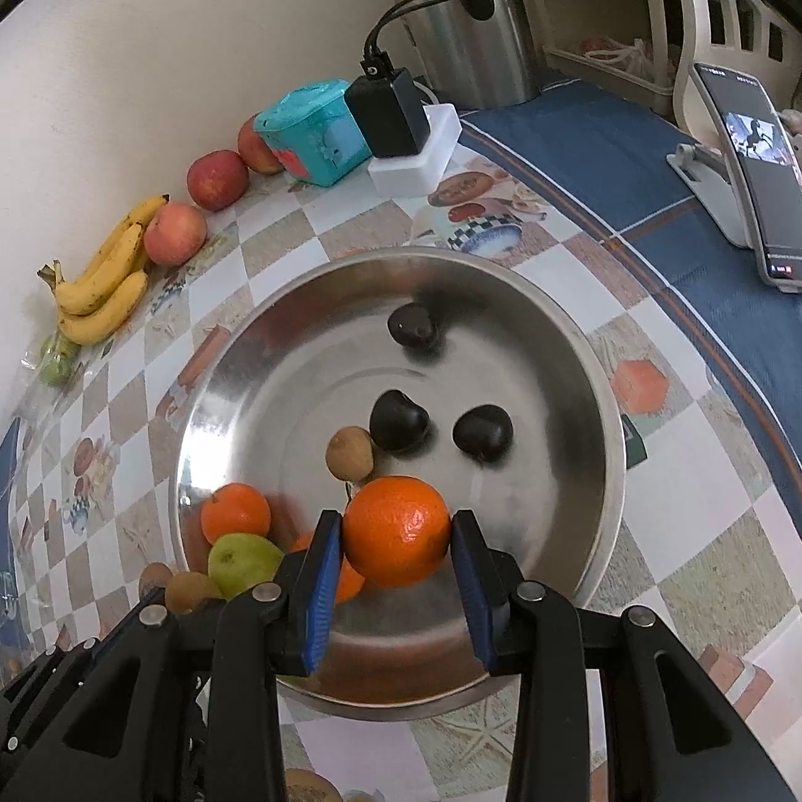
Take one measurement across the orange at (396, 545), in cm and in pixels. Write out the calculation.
Physical size ≈ 3.6 cm
Endpoints: (396, 476), (396, 587)
Apparent size = 587 - 476 = 111 px
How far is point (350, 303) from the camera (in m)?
0.218
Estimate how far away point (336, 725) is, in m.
0.152
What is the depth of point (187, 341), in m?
0.287
